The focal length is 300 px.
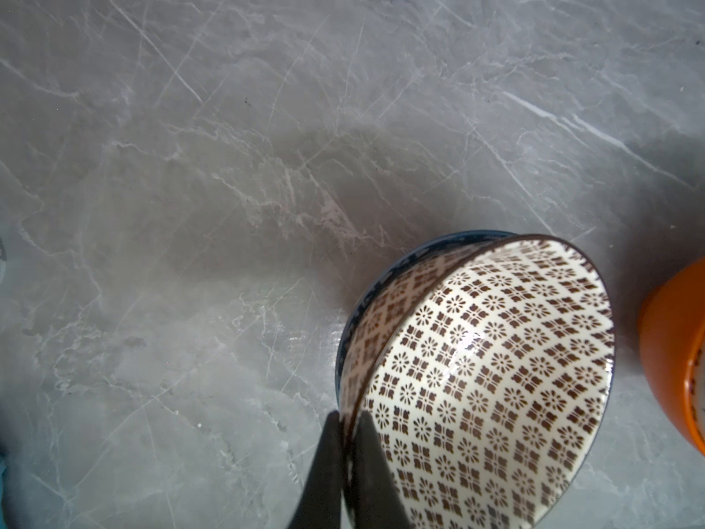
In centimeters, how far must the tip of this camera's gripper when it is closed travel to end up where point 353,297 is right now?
8.7

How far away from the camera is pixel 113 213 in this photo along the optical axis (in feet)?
0.546

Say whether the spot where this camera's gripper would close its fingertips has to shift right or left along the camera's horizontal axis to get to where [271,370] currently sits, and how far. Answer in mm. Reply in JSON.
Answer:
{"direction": "left", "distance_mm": 50}

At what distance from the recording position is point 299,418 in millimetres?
191

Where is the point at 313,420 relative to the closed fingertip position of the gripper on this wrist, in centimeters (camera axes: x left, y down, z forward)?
(2.4, 4.4, 9.5)

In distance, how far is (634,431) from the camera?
19.6 centimetres

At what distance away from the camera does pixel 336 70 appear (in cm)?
15.6

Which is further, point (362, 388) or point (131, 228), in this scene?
point (131, 228)

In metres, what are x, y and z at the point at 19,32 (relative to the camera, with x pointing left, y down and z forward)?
(0.172, -0.112, 0.150)

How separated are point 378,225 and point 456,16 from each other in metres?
0.109

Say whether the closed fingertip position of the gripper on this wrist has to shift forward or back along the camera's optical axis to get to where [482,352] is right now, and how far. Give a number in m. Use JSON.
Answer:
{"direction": "forward", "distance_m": 0.061}

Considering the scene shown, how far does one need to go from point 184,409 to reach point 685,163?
12.89 inches

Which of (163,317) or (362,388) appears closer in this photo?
(362,388)

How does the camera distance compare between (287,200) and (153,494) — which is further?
(153,494)

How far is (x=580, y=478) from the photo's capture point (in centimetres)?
20.2

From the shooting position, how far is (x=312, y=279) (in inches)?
6.91

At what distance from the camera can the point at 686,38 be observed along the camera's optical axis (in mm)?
156

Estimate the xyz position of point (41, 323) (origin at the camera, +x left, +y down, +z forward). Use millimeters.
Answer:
(187, 33, 177)

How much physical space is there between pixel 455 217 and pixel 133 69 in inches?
7.46

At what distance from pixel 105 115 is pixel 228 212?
0.080 metres

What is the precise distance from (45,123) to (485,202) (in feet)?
0.804

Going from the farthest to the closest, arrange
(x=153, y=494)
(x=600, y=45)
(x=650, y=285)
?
1. (x=153, y=494)
2. (x=650, y=285)
3. (x=600, y=45)

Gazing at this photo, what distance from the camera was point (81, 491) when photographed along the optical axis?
0.198 meters

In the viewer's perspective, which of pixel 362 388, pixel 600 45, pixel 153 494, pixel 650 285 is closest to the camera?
pixel 362 388

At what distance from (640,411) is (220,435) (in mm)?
272

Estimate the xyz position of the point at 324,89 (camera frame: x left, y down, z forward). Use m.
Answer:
(0.015, -0.088, 0.157)

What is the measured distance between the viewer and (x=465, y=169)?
0.166 m
